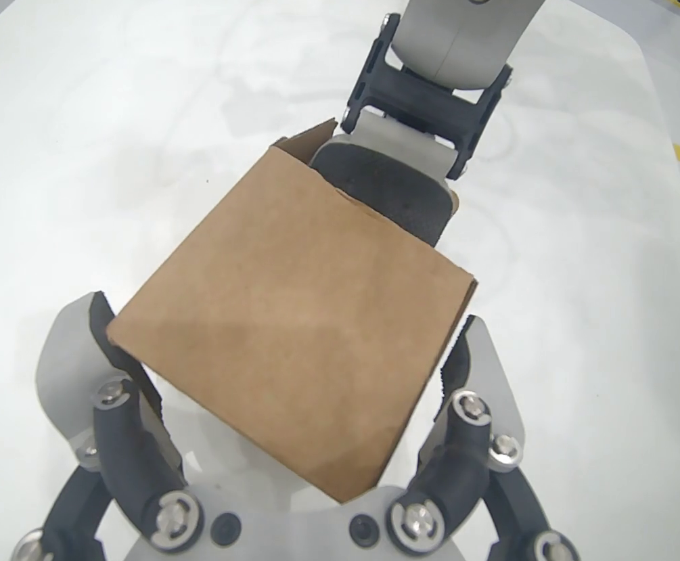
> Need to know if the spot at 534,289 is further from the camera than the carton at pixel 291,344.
Yes.
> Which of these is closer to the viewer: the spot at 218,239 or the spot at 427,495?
The spot at 427,495.
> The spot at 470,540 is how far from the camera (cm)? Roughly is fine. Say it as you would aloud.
Fifteen centimetres.
